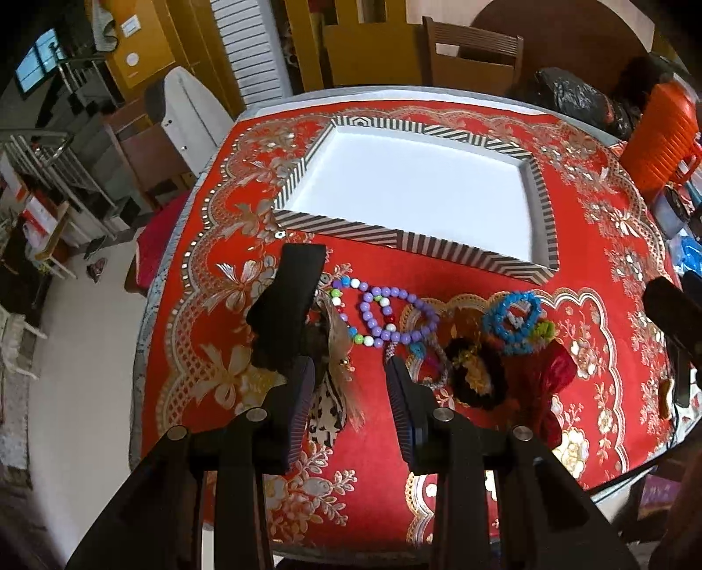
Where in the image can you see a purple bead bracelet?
(394, 316)

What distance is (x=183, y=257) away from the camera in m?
0.32

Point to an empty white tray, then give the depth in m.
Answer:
[411, 193], 0.327 m

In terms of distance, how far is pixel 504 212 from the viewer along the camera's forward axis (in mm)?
303

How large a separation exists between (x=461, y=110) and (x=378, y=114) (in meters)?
0.18

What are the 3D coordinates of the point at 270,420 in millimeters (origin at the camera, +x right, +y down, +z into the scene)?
(-25, 39, 75)

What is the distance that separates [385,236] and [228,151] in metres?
0.38

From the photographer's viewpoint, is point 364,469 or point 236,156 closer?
point 364,469

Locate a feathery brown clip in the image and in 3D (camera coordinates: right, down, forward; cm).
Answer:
[335, 350], at (-1.4, 4.7, 22.1)

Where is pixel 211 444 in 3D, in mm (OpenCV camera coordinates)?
(-44, 47, 66)

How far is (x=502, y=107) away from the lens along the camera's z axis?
0.45 m

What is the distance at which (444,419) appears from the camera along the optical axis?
0.07 metres

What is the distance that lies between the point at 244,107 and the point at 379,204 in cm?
107.6

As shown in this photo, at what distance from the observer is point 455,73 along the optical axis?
2.165 ft

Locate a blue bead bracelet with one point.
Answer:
[512,317]

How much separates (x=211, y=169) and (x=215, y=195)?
3.67 inches

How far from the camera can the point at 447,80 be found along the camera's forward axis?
0.69m

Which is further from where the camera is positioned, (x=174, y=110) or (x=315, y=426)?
(x=174, y=110)

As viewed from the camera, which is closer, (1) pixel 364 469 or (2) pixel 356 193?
(1) pixel 364 469

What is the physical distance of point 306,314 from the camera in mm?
242

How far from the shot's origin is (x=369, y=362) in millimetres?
244
